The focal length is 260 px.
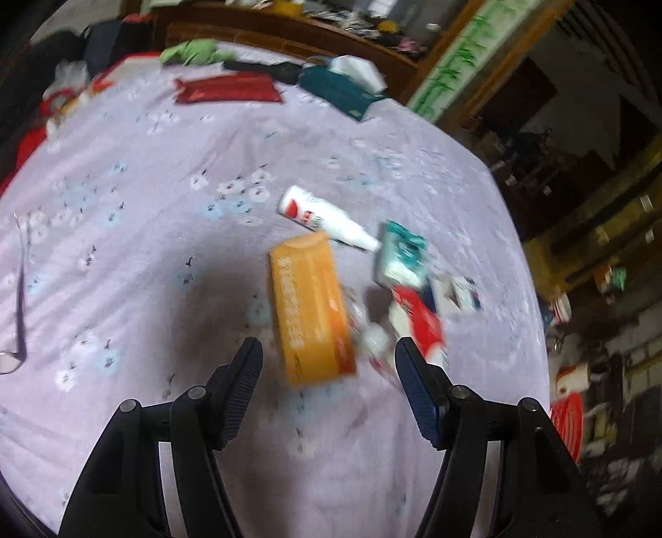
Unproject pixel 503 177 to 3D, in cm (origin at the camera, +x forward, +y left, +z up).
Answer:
(257.3, -226.2, 127.5)

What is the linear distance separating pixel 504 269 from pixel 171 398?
1.625 feet

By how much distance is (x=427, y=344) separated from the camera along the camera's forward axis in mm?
161

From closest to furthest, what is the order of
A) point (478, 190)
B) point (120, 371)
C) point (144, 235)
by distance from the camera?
point (120, 371), point (144, 235), point (478, 190)

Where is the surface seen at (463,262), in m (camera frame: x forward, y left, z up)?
(0.325, -0.189, 0.019)

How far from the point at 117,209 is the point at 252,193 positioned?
139 mm

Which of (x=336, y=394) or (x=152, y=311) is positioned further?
(x=336, y=394)

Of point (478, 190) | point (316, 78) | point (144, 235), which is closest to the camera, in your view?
point (144, 235)

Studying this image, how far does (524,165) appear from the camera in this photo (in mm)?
2200

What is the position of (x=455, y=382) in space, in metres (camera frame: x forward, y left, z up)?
(0.230, -0.134, -0.114)

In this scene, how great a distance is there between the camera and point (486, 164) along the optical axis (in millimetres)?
2837

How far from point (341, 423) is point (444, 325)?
6.14 inches

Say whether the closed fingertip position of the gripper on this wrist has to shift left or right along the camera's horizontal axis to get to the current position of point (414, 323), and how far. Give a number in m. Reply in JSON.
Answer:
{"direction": "right", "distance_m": 0.060}

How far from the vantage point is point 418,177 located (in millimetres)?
378

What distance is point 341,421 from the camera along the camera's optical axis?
17.5 cm

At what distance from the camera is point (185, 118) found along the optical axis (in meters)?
0.246

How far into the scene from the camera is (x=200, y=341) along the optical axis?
162 mm

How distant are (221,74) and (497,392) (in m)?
0.661

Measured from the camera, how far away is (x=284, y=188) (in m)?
0.252

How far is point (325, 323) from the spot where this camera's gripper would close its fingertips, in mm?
35

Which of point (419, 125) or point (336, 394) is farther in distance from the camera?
point (419, 125)

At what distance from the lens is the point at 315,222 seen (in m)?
0.225

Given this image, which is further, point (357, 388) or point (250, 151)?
point (250, 151)

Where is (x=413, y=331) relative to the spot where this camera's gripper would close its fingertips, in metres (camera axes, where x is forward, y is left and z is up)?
(0.035, -0.057, -0.003)

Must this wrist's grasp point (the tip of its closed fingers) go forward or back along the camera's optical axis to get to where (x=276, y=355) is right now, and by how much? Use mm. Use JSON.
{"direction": "forward", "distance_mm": 50}

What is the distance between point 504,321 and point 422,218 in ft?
0.659

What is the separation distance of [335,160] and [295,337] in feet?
0.792
